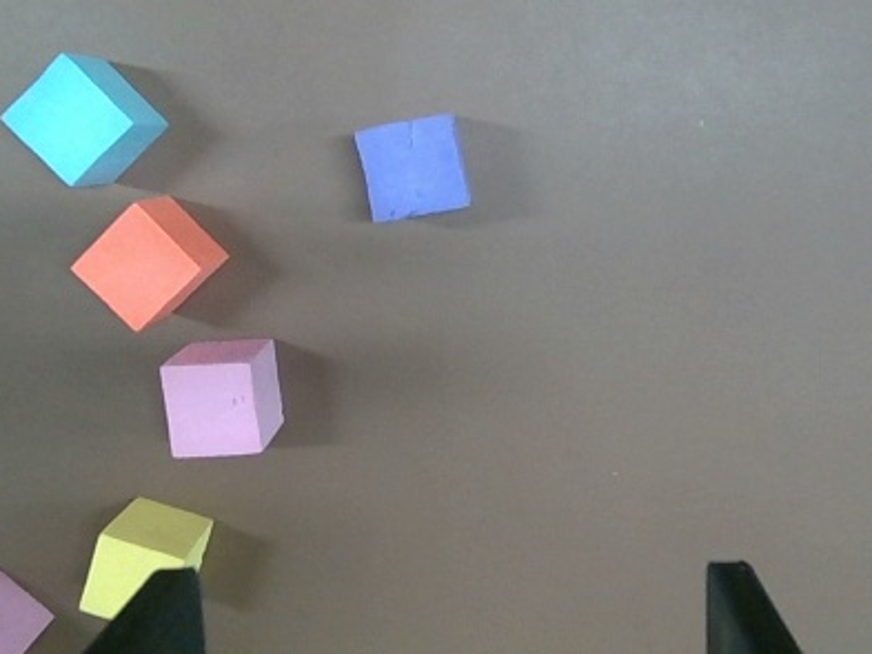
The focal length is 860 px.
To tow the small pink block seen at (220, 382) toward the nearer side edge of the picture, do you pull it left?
Yes
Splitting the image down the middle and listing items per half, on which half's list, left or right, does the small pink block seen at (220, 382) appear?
Left
